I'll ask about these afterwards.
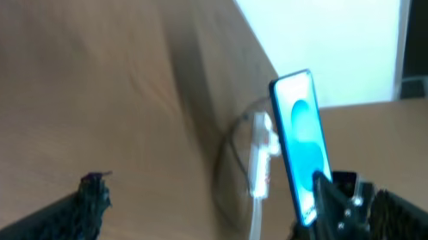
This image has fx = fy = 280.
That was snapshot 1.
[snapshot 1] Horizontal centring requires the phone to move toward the left.
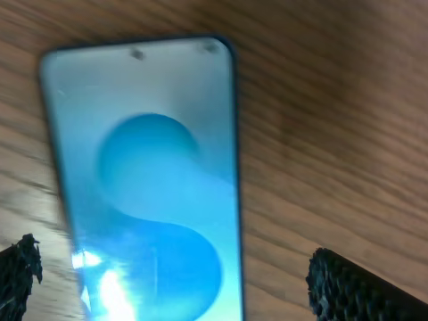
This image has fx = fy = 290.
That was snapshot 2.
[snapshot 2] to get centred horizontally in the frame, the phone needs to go right.
